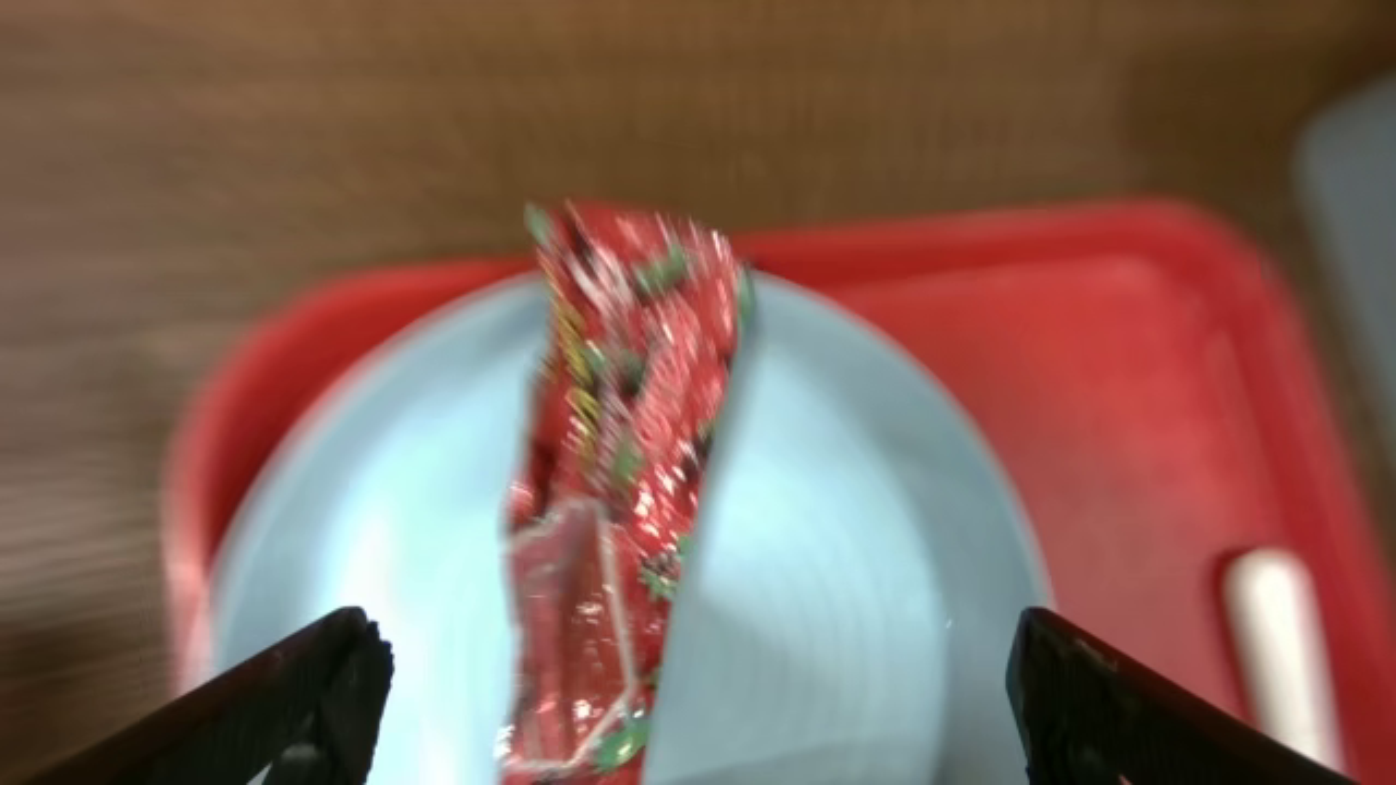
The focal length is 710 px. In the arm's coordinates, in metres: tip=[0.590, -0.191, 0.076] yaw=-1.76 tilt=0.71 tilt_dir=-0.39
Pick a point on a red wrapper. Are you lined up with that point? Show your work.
Red wrapper: pixel (646, 273)
Going straight down, the gripper lands at: (644, 613)
Gap right in the image ≈ -0.003 m
Gap up in the image ≈ 0.073 m
Image right, in the arm's axes = (cos(yaw), sin(yaw)) = (cos(-1.76), sin(-1.76)) = (-0.188, -0.982)
Image up, in the arm's axes = (-sin(yaw), cos(yaw)) = (0.982, -0.188)
Move = gap right × image right + gap up × image up = -0.003 × (-0.188, -0.982) + 0.073 × (0.982, -0.188) = (0.072, -0.011) m
Target = tip + move = (0.590, -0.191) + (0.072, -0.011) = (0.662, -0.202) m
Distance to move = √(0.072² + (-0.011)²) = 0.073 m
Lined up (within 0.02 m)? 0.073 ≥ 0.02, so no
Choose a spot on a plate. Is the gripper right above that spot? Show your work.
Plate: pixel (864, 576)
Going straight down, the gripper lands at: (644, 613)
Gap right in the image ≈ 0.057 m
Gap up in the image ≈ 0.008 m
Image right, in the arm's axes = (cos(yaw), sin(yaw)) = (cos(-1.76), sin(-1.76)) = (-0.188, -0.982)
Image up, in the arm's axes = (-sin(yaw), cos(yaw)) = (0.982, -0.188)
Move = gap right × image right + gap up × image up = 0.057 × (-0.188, -0.982) + 0.008 × (0.982, -0.188) = (-0.003, -0.057) m
Target = tip + move = (0.590, -0.191) + (-0.003, -0.057) = (0.587, -0.248) m
Distance to move = √((-0.003)² + (-0.057)²) = 0.057 m
Lined up (within 0.02 m)? 0.057 ≥ 0.02, so no
